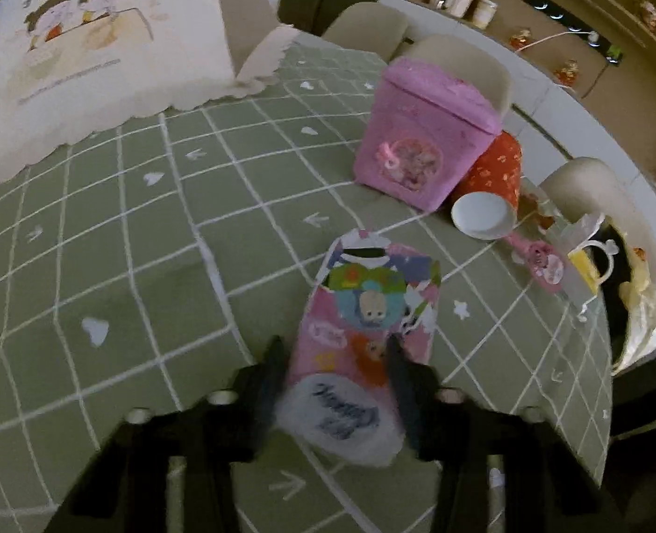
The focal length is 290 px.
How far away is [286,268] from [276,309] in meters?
0.024

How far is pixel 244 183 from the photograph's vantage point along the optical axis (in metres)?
0.177

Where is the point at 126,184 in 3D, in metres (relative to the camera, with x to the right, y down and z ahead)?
(-0.136, -0.056, 0.153)

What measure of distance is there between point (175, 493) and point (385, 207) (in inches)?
8.21

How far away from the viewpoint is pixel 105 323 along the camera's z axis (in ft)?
0.352

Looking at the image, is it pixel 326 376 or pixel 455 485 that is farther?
pixel 326 376

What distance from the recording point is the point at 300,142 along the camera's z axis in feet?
0.711

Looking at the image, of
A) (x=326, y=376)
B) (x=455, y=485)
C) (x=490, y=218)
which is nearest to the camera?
(x=455, y=485)

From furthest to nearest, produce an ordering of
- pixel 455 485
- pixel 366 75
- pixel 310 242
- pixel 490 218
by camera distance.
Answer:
pixel 366 75 → pixel 490 218 → pixel 310 242 → pixel 455 485

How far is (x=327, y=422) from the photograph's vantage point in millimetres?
102

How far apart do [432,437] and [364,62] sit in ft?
1.772

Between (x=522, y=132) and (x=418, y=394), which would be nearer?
(x=418, y=394)

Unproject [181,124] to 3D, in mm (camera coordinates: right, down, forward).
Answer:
(-124, -122, 200)

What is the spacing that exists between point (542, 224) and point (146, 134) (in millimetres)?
381

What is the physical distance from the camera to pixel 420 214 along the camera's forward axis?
205 mm

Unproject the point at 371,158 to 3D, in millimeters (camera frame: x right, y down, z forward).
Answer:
(29, -72, 180)

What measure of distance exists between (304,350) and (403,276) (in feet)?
0.216

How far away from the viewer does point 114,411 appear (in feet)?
0.289

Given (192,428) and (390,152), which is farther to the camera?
(390,152)

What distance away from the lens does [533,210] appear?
9.53 inches

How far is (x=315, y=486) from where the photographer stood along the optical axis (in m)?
0.095

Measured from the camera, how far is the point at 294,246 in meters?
0.160

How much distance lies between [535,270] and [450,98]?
0.484 ft
